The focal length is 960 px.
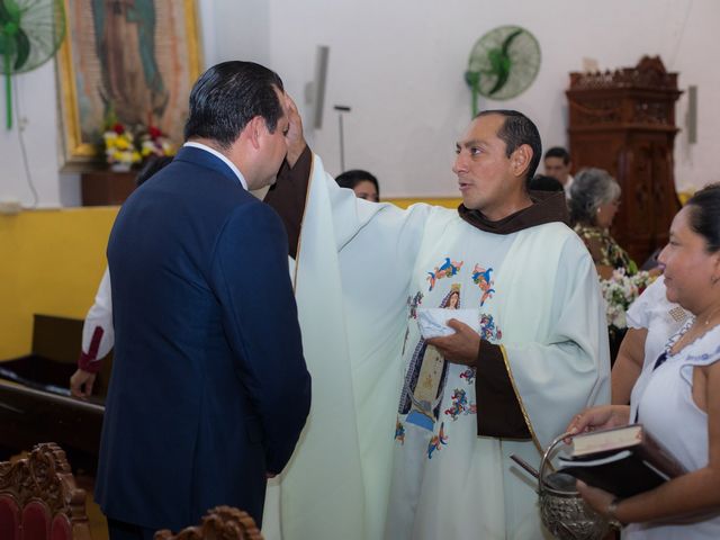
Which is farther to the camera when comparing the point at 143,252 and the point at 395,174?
the point at 395,174

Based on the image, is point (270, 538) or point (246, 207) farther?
point (270, 538)

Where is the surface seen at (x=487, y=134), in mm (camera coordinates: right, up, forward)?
(403, 428, 3037)

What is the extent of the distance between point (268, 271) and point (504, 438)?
109cm

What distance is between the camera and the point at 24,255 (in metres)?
6.37

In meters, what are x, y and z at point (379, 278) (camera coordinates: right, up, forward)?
(0.06, -0.03, 3.16)

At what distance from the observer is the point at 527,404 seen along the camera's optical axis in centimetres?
286

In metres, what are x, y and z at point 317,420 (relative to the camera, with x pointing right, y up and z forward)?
(-0.13, -0.46, 2.96)

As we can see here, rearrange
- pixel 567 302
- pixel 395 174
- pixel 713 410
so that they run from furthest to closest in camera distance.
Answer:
1. pixel 395 174
2. pixel 567 302
3. pixel 713 410

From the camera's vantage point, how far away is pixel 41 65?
643 cm

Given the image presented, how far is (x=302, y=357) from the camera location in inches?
89.2

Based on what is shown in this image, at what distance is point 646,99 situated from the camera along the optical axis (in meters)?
10.7

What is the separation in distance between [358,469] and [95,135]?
15.8 feet

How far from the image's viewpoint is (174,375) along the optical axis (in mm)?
2184

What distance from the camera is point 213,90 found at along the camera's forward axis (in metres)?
2.26

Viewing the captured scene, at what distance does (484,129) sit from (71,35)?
485 centimetres

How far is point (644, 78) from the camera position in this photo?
1056 cm

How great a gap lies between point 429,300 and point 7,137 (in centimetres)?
440

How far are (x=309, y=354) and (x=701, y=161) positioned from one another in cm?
1116

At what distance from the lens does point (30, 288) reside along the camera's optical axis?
21.1ft

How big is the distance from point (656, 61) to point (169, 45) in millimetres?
5886

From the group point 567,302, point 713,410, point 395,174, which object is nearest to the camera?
point 713,410

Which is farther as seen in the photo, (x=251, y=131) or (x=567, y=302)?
(x=567, y=302)
